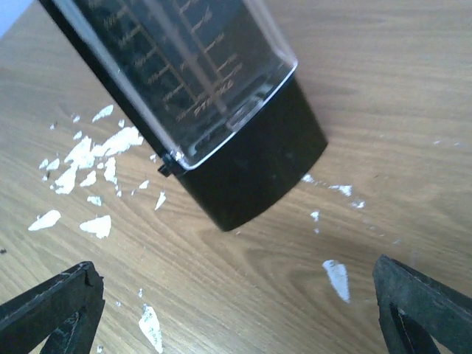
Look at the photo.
[request] Please tell me how far I should go up or down in the tool frame to center on the metronome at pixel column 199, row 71. Reply in plain English.
[reply] On the wrist cam picture, the metronome is away from where the fingers aim, vertically, by 5.8 centimetres up.
[request] Along the direction of approach, how far does the metronome lie ahead of the tips? Reply in plain English.
[reply] In the pointing direction, the distance still to close between the jaws and the metronome is 6.3 centimetres.
[request] Should the hand be moved left or right to match up with the metronome? Reply in plain English.
[reply] Relative to my fingers, the metronome is on my left.
